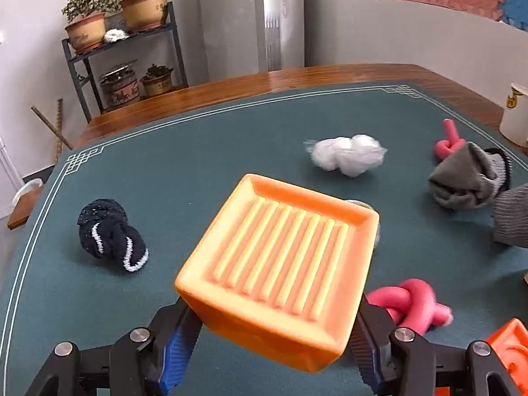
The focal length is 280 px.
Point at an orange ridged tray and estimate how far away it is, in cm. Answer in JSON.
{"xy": [282, 266], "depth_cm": 8.3}
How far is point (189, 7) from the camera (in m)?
1.21
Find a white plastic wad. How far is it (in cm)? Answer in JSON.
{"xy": [347, 154], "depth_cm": 26.2}
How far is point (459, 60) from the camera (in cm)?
56.4
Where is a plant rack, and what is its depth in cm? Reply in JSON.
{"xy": [139, 36], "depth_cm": 102.2}
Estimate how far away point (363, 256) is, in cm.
8.2
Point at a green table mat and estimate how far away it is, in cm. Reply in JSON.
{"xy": [188, 172], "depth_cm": 31.9}
